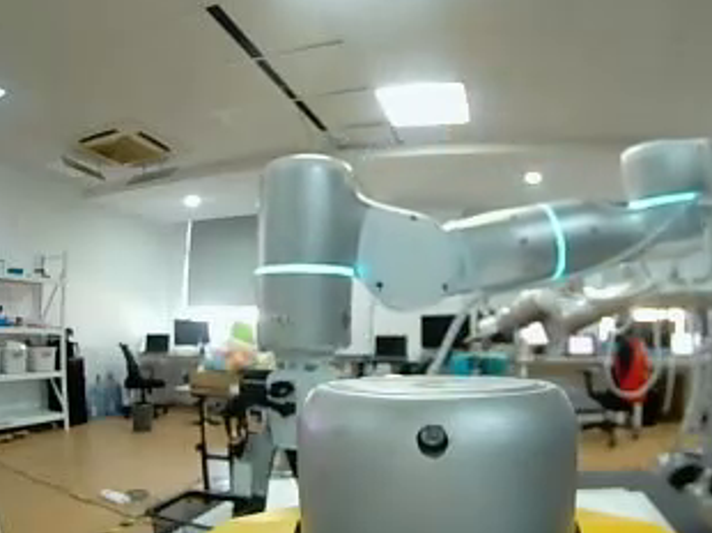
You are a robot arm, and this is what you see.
Taking 10 m as the threshold, is point (426, 201) beyond it from the camera? True or false? Answer: False
Can you tell if point (616, 295) is closer to the camera than point (194, 315)? True or false? Answer: True
In this picture, how far from the camera is point (389, 164) in metres? Answer: I'd say 4.35 m.
